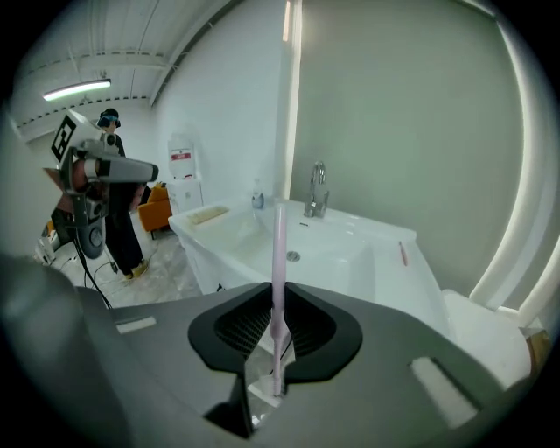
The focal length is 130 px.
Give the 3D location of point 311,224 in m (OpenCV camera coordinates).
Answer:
(0.137, 0.018, 0.594)

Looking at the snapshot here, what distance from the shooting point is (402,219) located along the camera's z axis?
0.546 meters

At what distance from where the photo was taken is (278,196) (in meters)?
0.822

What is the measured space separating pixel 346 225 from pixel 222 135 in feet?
3.398

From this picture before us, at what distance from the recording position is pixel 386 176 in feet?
1.767

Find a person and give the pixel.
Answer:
[119,228]

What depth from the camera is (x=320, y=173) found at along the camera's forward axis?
17.26 inches

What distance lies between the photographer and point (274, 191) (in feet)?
2.522

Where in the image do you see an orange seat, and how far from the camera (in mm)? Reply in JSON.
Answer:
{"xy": [157, 206], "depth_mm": 1507}

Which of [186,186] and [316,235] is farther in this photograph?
[186,186]

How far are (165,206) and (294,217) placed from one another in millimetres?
2022

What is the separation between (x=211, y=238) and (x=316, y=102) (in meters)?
0.888

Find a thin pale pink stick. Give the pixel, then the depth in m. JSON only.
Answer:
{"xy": [280, 255], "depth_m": 0.113}

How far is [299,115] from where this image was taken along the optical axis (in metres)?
0.672

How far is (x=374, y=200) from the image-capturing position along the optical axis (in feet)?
1.996

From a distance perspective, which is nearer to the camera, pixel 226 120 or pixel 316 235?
pixel 316 235

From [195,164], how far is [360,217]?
1517 mm

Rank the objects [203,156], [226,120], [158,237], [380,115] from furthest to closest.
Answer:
[158,237] → [203,156] → [226,120] → [380,115]

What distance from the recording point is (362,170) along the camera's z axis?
1.951 feet

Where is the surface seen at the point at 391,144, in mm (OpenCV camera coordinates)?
(533, -365, 473)
